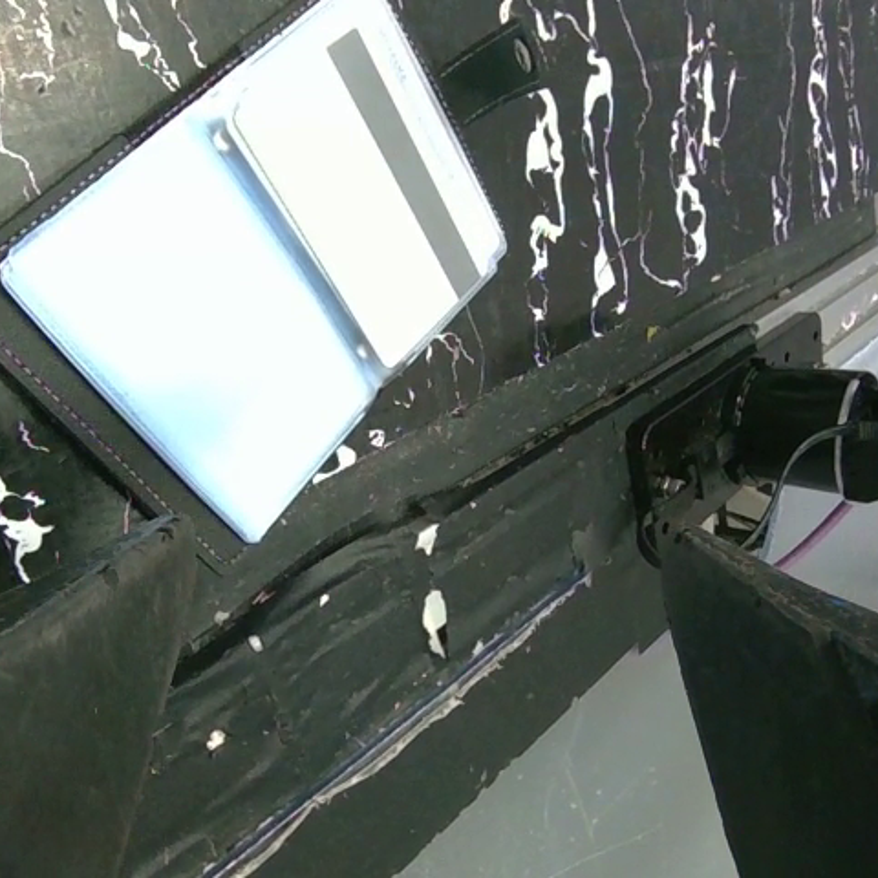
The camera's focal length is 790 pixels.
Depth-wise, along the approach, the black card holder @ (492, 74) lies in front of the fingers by 17.1cm.
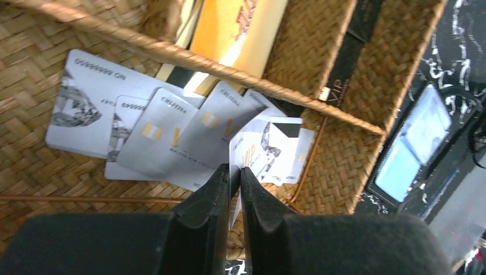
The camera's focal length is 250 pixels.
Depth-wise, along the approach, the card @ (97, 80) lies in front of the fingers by 2.9cm.
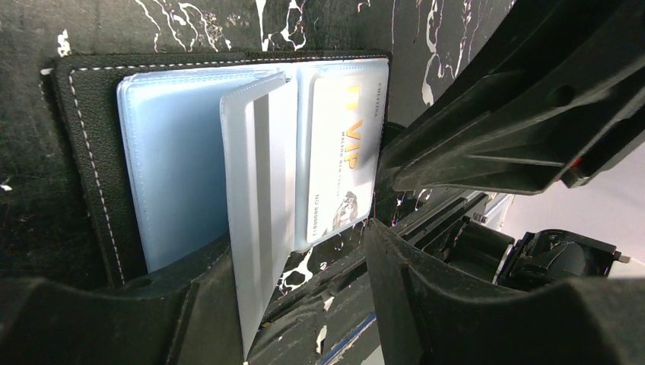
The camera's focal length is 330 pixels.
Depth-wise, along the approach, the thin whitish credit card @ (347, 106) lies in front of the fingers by 5.4cm.
